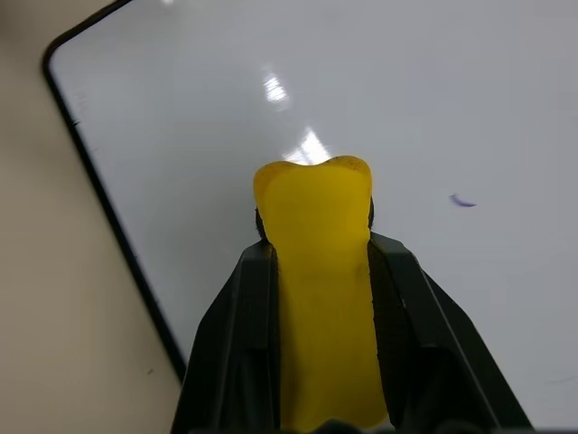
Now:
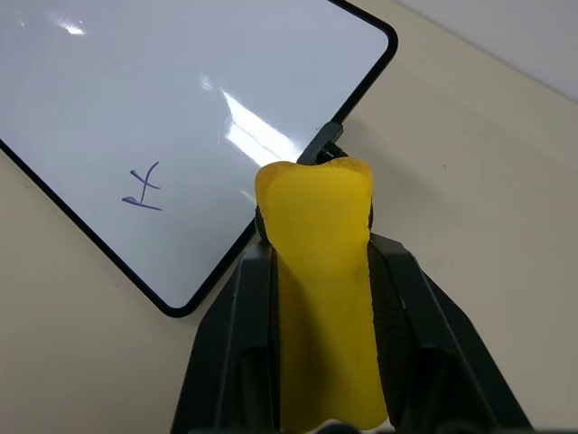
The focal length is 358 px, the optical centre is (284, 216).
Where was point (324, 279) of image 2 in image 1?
moved
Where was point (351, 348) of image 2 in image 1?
moved
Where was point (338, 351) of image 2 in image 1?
moved
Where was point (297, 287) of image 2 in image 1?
moved
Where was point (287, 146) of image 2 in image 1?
out of view
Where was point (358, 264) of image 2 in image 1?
moved
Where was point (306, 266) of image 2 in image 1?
moved
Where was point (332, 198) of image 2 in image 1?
moved
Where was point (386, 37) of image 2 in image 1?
out of view
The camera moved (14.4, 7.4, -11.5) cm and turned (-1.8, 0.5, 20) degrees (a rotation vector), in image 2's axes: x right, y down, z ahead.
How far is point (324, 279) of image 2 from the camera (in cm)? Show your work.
In image 1: it moved, so can't triangulate
Estimated depth ~ 9.0 cm
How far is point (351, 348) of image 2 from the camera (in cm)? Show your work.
In image 1: it moved, so can't triangulate
Estimated depth ~ 8.8 cm
